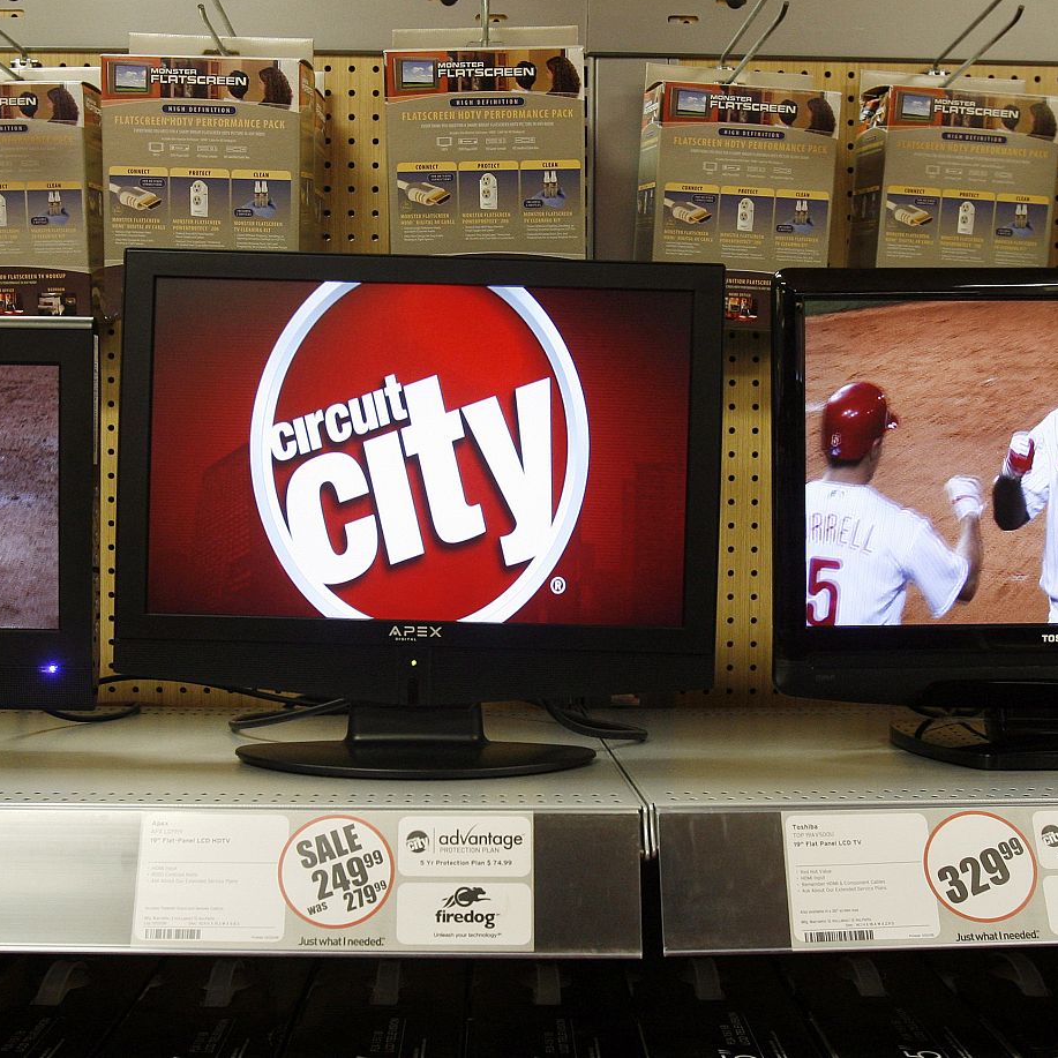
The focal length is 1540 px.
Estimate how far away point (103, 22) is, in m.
1.573
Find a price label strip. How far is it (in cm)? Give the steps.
Position in the image: (336, 882)
Endpoints: (140, 882), (532, 882)
Span in pixels = 532 - 140 = 392 px
True span ~ 26.7 cm
Depth = focal length * true span / span in pixels = 1540 * 26.7 / 392 = 104.9 cm
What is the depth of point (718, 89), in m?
1.450
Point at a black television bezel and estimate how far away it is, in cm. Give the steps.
Position in the image: (369, 638)
Endpoints: (120, 516), (712, 533)
Span in pixels = sqrt((712 - 120)**2 + (533 - 516)**2) = 592 px
True span ~ 48.9 cm
Depth = focal length * true span / span in pixels = 1540 * 48.9 / 592 = 127.2 cm
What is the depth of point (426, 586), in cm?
126.6
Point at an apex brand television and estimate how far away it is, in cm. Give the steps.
Position in the image: (421, 488)
Endpoints: (121, 482), (714, 500)
Span in pixels = sqrt((714 - 121)**2 + (500 - 482)**2) = 593 px
True span ~ 49.0 cm
Depth = focal length * true span / span in pixels = 1540 * 49.0 / 593 = 127.3 cm
